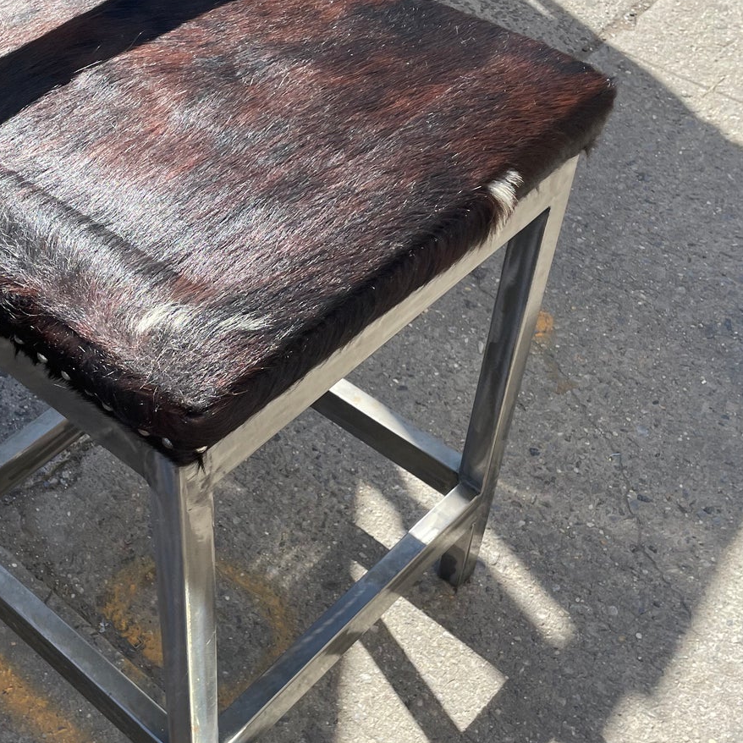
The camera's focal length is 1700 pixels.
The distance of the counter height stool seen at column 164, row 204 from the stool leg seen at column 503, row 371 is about 0.43m.
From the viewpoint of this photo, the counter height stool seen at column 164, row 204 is 1.15m away.
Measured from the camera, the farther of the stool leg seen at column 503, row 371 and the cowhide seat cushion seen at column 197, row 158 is the stool leg.
